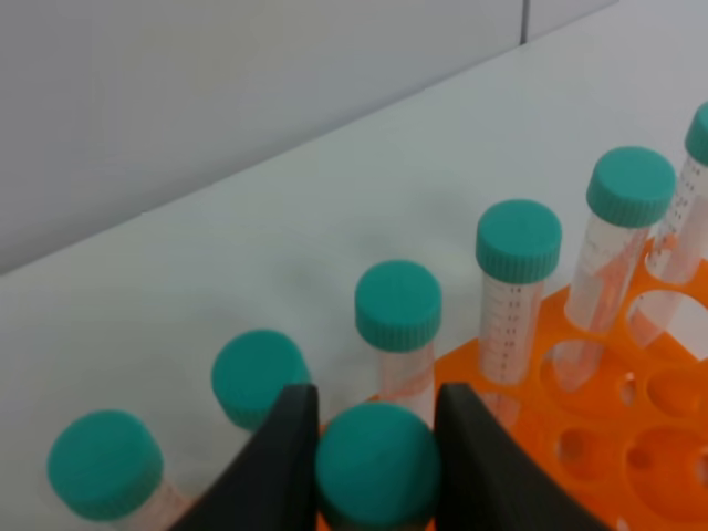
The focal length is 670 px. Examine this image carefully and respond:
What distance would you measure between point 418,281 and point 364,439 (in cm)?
5.8

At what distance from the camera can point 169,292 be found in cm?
31.9

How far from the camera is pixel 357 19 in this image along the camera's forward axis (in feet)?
1.192

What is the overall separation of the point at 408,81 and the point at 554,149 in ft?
0.340

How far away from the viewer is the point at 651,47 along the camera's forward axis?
1.380ft

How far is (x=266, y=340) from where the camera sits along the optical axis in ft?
0.494

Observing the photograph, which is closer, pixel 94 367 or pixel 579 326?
pixel 579 326

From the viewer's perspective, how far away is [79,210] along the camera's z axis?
0.348m

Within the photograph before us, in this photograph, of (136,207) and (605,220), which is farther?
(136,207)

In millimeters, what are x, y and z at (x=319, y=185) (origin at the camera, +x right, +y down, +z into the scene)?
(-18, -41, 361)

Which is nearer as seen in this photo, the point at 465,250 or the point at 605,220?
the point at 605,220

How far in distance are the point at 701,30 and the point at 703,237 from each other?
293mm

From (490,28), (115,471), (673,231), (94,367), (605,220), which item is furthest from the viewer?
(490,28)

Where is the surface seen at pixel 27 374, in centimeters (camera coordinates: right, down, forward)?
(-14.0, 4.9, 29.3)

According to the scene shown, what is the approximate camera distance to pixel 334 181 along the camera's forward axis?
14.23 inches

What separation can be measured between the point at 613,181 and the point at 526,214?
2.4cm

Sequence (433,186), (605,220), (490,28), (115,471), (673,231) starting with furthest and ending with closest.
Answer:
(490,28), (433,186), (673,231), (605,220), (115,471)

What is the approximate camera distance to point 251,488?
0.259 ft

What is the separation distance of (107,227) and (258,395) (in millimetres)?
254

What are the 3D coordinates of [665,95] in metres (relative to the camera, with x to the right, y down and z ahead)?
(0.180, -0.095, 0.390)

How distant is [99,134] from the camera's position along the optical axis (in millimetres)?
326

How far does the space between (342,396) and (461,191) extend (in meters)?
0.133

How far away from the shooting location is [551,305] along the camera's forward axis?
0.217m
